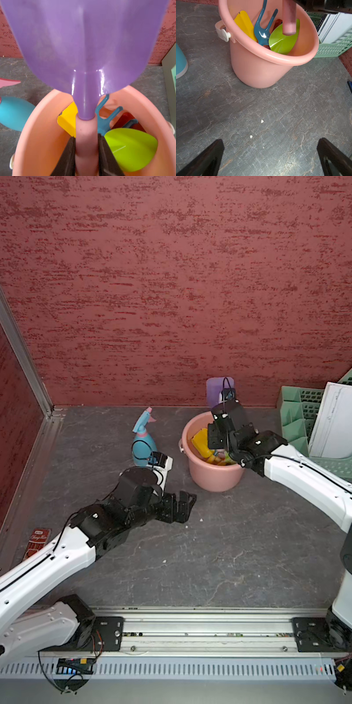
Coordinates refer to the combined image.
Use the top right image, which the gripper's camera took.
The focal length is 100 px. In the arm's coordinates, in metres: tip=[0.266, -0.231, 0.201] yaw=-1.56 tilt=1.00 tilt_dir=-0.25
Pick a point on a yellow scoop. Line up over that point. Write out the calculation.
Yellow scoop: at (244, 23)
Spot straight below the gripper: (243, 142)
Error right in the image ≈ -0.044 m
Error up in the image ≈ 0.259 m
Image right, in the arm's axes = (cos(yaw), sin(yaw)) = (cos(-1.56), sin(-1.56)) = (0.011, -1.000)
Image up, in the arm's axes = (-sin(yaw), cos(yaw)) = (1.000, 0.011)
Move = error right × image right + error up × image up = -0.044 × (0.011, -1.000) + 0.259 × (1.000, 0.011) = (0.259, 0.047) m
Target = tip + move = (0.266, -0.231) + (0.259, 0.047) = (0.525, -0.184) m
Length of the move = √(0.259² + 0.047²) = 0.263 m
Lined up to begin with (within 0.02 m)? 0.263 ≥ 0.02, so no
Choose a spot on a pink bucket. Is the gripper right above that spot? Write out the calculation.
Pink bucket: at (283, 58)
Spot straight below the gripper: (243, 142)
Error right in the image ≈ 0.025 m
Error up in the image ≈ 0.114 m
Image right, in the arm's axes = (cos(yaw), sin(yaw)) = (cos(-1.56), sin(-1.56)) = (0.011, -1.000)
Image up, in the arm's axes = (-sin(yaw), cos(yaw)) = (1.000, 0.011)
Move = error right × image right + error up × image up = 0.025 × (0.011, -1.000) + 0.114 × (1.000, 0.011) = (0.114, -0.024) m
Target = tip + move = (0.266, -0.231) + (0.114, -0.024) = (0.380, -0.255) m
Length of the move = √(0.114² + (-0.024)²) = 0.116 m
Lined up (within 0.02 m)? 0.116 ≥ 0.02, so no
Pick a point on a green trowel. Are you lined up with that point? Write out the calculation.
Green trowel: at (281, 41)
Spot straight below the gripper: (243, 142)
Error right in the image ≈ 0.066 m
Error up in the image ≈ 0.248 m
Image right, in the arm's axes = (cos(yaw), sin(yaw)) = (cos(-1.56), sin(-1.56)) = (0.011, -1.000)
Image up, in the arm's axes = (-sin(yaw), cos(yaw)) = (1.000, 0.011)
Move = error right × image right + error up × image up = 0.066 × (0.011, -1.000) + 0.248 × (1.000, 0.011) = (0.249, -0.063) m
Target = tip + move = (0.266, -0.231) + (0.249, -0.063) = (0.515, -0.294) m
Length of the move = √(0.249² + (-0.063)²) = 0.257 m
Lined up (within 0.02 m)? 0.257 ≥ 0.02, so no
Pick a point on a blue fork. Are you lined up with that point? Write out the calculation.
Blue fork: at (262, 33)
Spot straight below the gripper: (243, 142)
Error right in the image ≈ 0.007 m
Error up in the image ≈ 0.265 m
Image right, in the arm's axes = (cos(yaw), sin(yaw)) = (cos(-1.56), sin(-1.56)) = (0.011, -1.000)
Image up, in the arm's axes = (-sin(yaw), cos(yaw)) = (1.000, 0.011)
Move = error right × image right + error up × image up = 0.007 × (0.011, -1.000) + 0.265 × (1.000, 0.011) = (0.265, -0.004) m
Target = tip + move = (0.266, -0.231) + (0.265, -0.004) = (0.531, -0.235) m
Length of the move = √(0.265² + (-0.004)²) = 0.265 m
Lined up (within 0.02 m)? 0.265 ≥ 0.02, so no
